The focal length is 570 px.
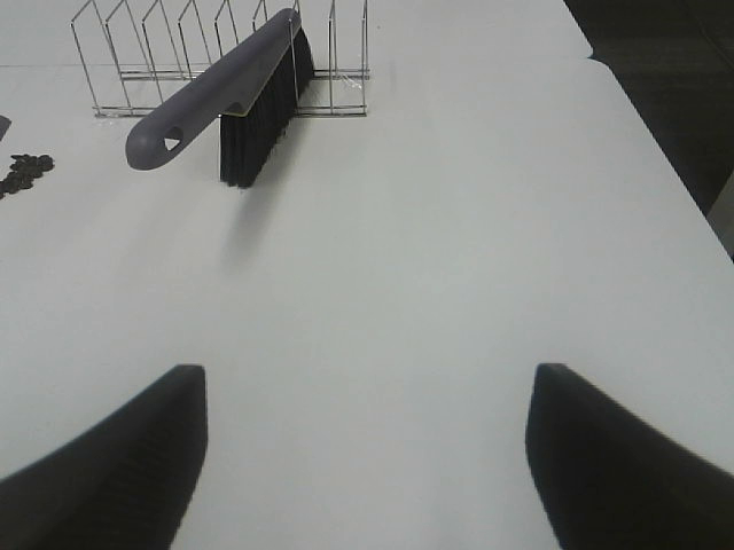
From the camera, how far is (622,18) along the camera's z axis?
2.625 m

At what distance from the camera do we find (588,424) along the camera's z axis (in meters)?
0.094

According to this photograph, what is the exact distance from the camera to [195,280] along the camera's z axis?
0.465m

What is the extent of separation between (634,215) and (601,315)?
126 mm

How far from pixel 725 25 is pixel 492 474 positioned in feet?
9.589

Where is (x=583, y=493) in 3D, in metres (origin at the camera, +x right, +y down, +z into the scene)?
(0.036, 0.040, 0.097)

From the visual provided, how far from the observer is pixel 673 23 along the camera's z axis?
2.594 metres

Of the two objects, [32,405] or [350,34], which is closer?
[32,405]

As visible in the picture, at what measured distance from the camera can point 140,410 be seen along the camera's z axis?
0.310 ft

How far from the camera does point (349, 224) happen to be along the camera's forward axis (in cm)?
50.9

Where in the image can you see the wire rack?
(217, 53)

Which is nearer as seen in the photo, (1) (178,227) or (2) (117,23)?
(1) (178,227)

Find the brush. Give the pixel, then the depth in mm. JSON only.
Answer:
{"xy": [231, 91], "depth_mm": 466}

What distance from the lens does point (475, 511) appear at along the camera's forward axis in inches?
13.45

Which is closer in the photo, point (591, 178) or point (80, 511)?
point (80, 511)

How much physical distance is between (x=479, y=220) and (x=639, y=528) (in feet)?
1.446

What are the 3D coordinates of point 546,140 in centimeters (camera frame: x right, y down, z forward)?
(18.4, -11.8, 59.2)

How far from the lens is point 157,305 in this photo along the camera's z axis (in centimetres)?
44.7

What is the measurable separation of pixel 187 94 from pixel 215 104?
2.6cm
